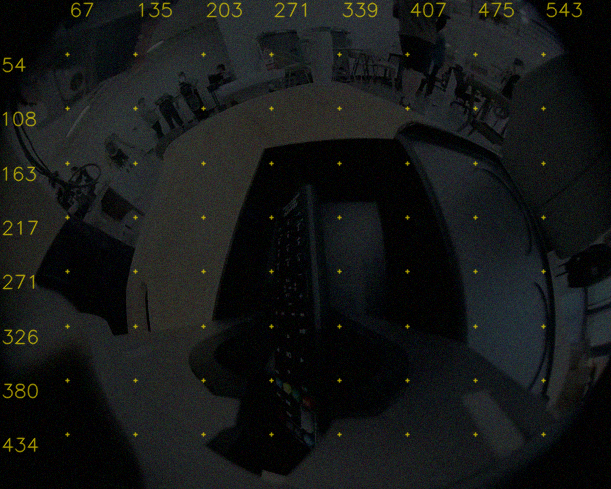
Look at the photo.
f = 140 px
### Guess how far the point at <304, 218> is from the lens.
The camera is 115 millimetres from the point at <304, 218>.

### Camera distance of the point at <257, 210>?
Roughly 127 millimetres from the viewpoint.

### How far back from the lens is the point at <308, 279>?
Close to 103 millimetres.

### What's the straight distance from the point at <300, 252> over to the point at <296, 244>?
That's roughly 7 millimetres.

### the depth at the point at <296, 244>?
Its depth is about 112 millimetres.

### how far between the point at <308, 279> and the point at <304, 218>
~48 millimetres

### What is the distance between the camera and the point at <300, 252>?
110 millimetres or so.

